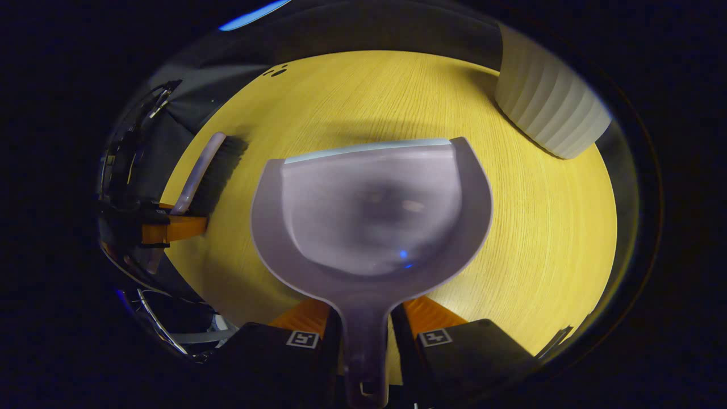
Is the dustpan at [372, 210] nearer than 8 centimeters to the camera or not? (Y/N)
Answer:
N.
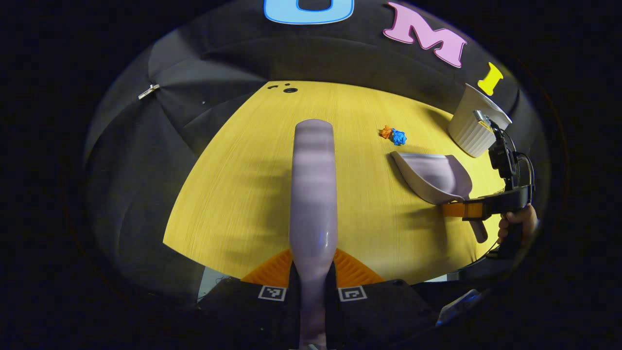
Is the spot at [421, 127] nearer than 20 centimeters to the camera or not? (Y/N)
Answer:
N.
